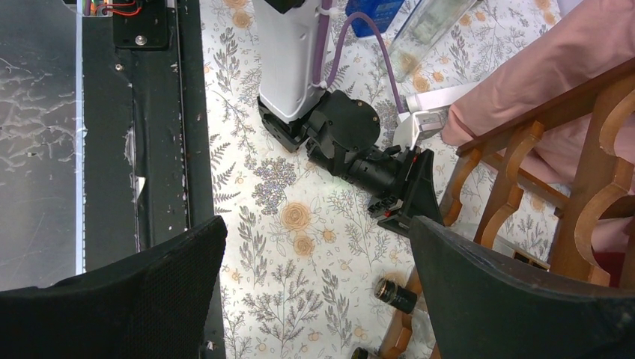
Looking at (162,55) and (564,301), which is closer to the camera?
(564,301)

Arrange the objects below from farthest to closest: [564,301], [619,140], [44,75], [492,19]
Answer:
[492,19]
[44,75]
[619,140]
[564,301]

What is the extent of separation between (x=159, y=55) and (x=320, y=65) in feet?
0.978

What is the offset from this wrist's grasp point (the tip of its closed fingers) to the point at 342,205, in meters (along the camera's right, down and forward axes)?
(0.033, 0.014, 0.322)

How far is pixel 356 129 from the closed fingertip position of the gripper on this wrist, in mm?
201

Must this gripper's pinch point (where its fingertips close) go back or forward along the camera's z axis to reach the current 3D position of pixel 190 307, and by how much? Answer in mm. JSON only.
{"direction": "back", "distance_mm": 41}

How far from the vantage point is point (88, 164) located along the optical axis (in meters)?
0.409

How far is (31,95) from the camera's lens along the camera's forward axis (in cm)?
41.3

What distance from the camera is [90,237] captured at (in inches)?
15.47

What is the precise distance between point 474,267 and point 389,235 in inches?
15.58

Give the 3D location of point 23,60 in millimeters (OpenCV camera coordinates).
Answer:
(-389, -161, 420)

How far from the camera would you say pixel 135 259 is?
94mm

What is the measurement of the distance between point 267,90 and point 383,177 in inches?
6.59

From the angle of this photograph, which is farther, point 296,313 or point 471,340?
point 296,313

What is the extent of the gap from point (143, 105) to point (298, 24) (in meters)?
0.306

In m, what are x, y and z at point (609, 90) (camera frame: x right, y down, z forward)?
(0.274, -0.088, 0.304)

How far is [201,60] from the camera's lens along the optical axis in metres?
0.475

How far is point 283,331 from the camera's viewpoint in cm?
41.9

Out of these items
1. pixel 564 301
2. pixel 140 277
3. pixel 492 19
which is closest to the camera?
pixel 564 301

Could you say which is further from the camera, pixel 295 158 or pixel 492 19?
pixel 492 19

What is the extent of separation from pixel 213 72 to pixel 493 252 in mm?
467

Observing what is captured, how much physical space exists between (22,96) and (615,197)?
64.8 cm

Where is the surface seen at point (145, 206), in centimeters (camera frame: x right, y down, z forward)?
(-22.5, 2.9, 41.5)

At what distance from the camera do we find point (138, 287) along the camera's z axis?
0.078m

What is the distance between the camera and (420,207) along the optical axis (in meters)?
0.397

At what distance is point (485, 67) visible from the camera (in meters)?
0.583

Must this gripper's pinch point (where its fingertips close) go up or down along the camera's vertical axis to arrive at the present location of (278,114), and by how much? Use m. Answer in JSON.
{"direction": "up", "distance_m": 0.095}
